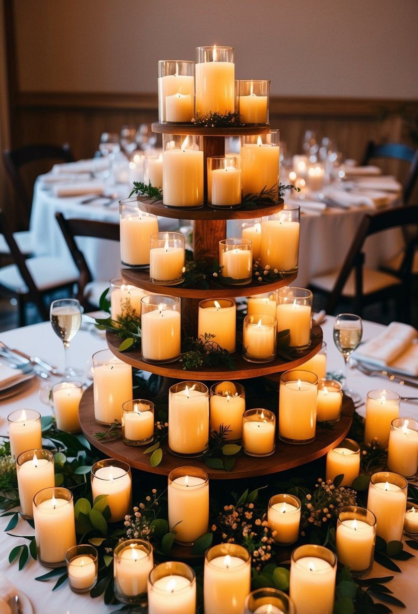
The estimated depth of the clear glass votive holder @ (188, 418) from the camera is 5.9ft.
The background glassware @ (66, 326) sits 7.2ft from the camera.
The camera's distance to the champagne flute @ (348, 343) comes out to 7.2ft.
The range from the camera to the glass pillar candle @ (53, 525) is 5.6ft.
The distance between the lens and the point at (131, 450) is 6.1ft.
